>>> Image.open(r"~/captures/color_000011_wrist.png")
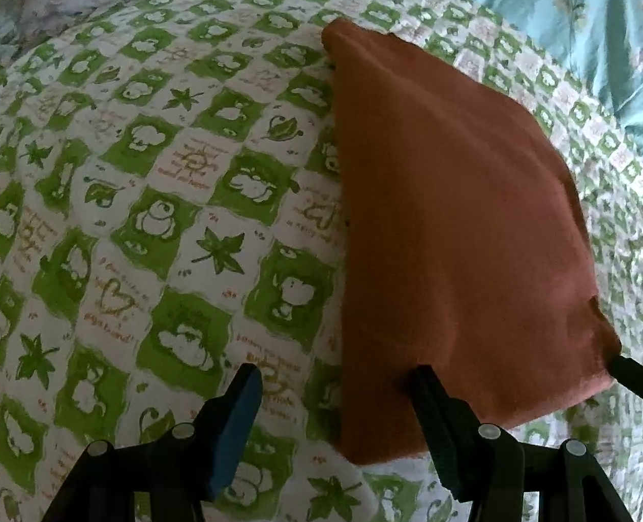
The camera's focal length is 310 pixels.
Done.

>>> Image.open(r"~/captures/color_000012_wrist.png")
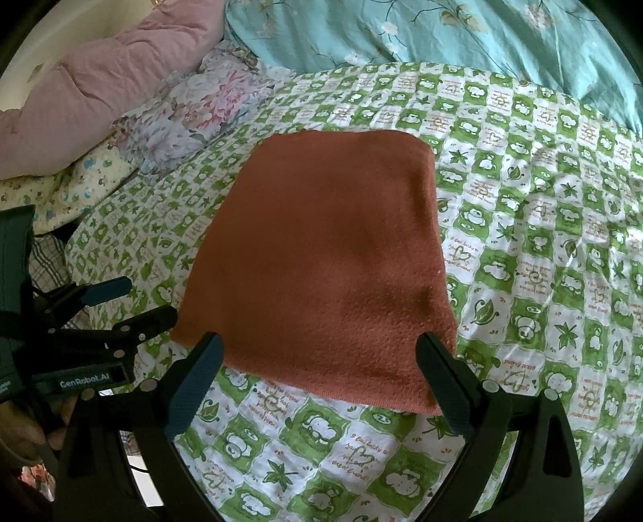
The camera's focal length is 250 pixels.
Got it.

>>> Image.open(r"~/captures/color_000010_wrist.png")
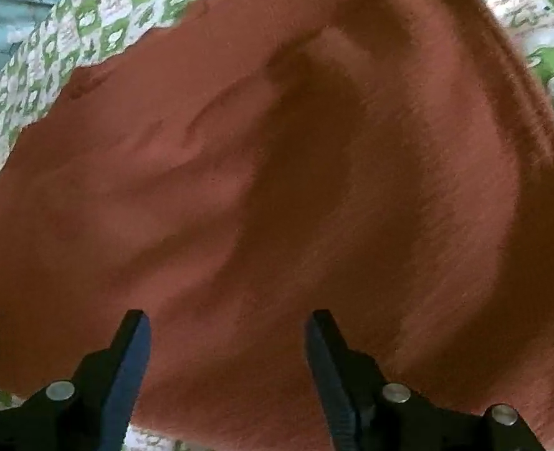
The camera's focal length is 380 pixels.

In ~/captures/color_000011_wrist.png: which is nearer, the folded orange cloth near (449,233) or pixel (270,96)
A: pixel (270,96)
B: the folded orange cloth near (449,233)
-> B
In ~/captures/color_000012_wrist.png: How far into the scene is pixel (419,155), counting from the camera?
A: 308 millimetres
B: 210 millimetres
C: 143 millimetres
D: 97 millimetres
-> B
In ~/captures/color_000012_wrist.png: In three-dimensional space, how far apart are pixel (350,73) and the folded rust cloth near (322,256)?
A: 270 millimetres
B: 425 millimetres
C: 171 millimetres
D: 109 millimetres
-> B
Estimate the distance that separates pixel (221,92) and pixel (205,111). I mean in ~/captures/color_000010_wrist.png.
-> 19 millimetres
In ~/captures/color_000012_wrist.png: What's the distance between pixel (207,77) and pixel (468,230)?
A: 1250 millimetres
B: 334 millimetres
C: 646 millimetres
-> C
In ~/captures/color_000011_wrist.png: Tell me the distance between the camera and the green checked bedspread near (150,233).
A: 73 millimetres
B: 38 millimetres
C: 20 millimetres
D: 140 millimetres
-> D
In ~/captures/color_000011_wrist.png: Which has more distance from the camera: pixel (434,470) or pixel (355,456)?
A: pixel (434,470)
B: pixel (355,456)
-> A
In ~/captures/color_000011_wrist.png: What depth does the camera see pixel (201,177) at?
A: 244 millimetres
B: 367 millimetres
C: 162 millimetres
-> C
